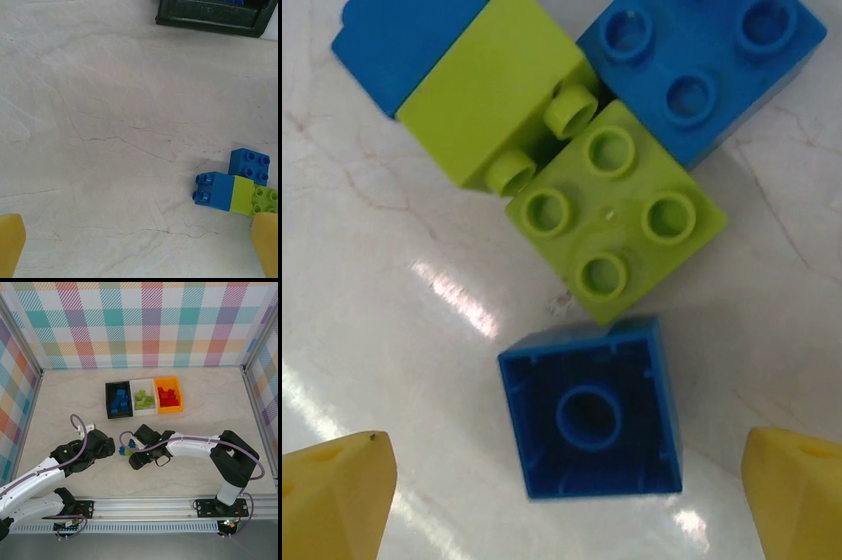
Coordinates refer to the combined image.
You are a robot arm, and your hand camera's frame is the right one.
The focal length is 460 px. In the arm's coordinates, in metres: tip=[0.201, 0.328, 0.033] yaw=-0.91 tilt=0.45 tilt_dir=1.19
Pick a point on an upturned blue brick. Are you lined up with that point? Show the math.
Upturned blue brick: pixel (591, 408)
Where the gripper would land: (570, 449)
Error right in the picture ≈ 0.003 m
Error up in the picture ≈ 0.007 m
Picture right, in the arm's axes = (cos(yaw), sin(yaw)) = (cos(-0.91), sin(-0.91)) = (0.614, -0.790)
Picture up, in the arm's axes = (-sin(yaw), cos(yaw)) = (0.790, 0.614)
Move = error right × picture right + error up × picture up = 0.003 × (0.614, -0.790) + 0.007 × (0.790, 0.614) = (0.007, 0.002) m
Target = tip + move = (0.201, 0.328) + (0.007, 0.002) = (0.208, 0.330) m
Length of the move = √(0.007² + 0.002²) = 0.007 m
Lined up (within 0.02 m)? 0.007 < 0.02, so yes
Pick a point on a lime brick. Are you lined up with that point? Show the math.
Lime brick: pixel (617, 210)
Where the gripper would land: (570, 449)
Error right in the picture ≈ 0.010 m
Error up in the picture ≈ 0.048 m
Picture right, in the arm's axes = (cos(yaw), sin(yaw)) = (cos(-0.91), sin(-0.91)) = (0.614, -0.790)
Picture up, in the arm's axes = (-sin(yaw), cos(yaw)) = (0.790, 0.614)
Move = error right × picture right + error up × picture up = 0.010 × (0.614, -0.790) + 0.048 × (0.790, 0.614) = (0.044, 0.022) m
Target = tip + move = (0.201, 0.328) + (0.044, 0.022) = (0.245, 0.350) m
Length of the move = √(0.044² + 0.022²) = 0.049 m
Lined up (within 0.02 m)? 0.049 ≥ 0.02, so no
